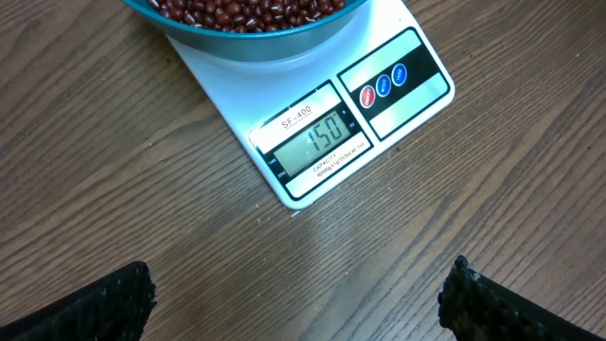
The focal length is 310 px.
Work out how far the display at (320, 137) is from the white scale at (318, 108). A rough figure will do. Reply in plain English.
Answer:
The real-world distance between the display at (320, 137) and the white scale at (318, 108) is approximately 2 centimetres.
Before I do anything, I need to know how wide the display at (320, 137) is. A rough figure will do. Reply in plain English.
Answer:
The display at (320, 137) is approximately 2 centimetres in width.
What does the display at (320, 137) measure lengthwise? A rough figure will do. Reply in plain English.
Answer:
The overall length of the display at (320, 137) works out to 5 centimetres.
From the camera, how far is the display at (320, 137)? A rough figure will do. Reply in plain English.
Answer:
From the look of it, the display at (320, 137) is 21 centimetres from the camera.
